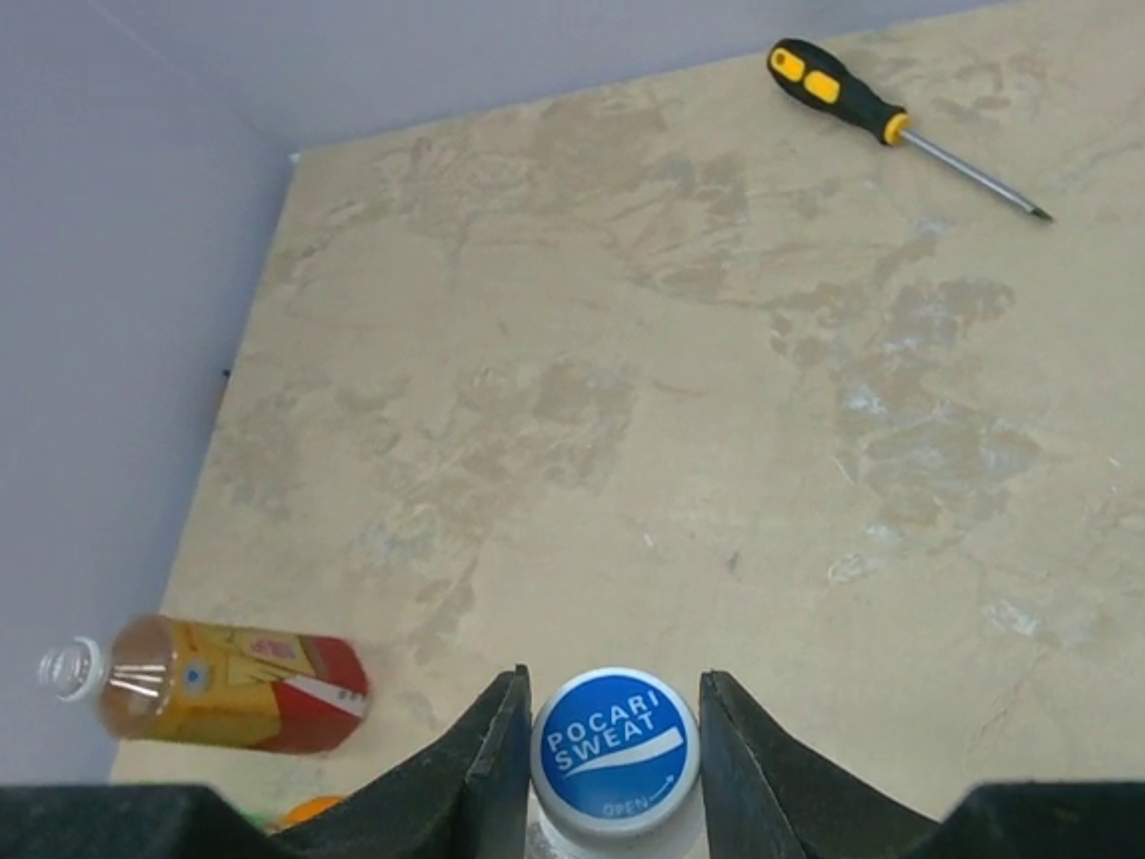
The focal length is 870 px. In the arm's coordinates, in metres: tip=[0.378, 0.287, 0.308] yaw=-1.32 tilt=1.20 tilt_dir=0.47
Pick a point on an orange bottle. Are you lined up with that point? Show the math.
Orange bottle: at (206, 684)
Where the gripper would land if it went straight down: (620, 704)
Error right in the picture ~ -0.342 m
Error up in the picture ~ 0.063 m
Picture right, in the arm's axes = (cos(yaw), sin(yaw)) = (cos(-1.32), sin(-1.32)) = (0.248, -0.969)
Picture up, in the arm's axes = (-sin(yaw), cos(yaw)) = (0.969, 0.248)
Move = error right * picture right + error up * picture up = -0.342 * (0.248, -0.969) + 0.063 * (0.969, 0.248) = (-0.024, 0.347) m
Target = tip + move = (0.378, 0.287) + (-0.024, 0.347) = (0.354, 0.634) m
Distance to move = sqrt((-0.024)**2 + 0.347**2) = 0.348 m
Lined up (within 0.02 m)? 0.348 >= 0.02, so no
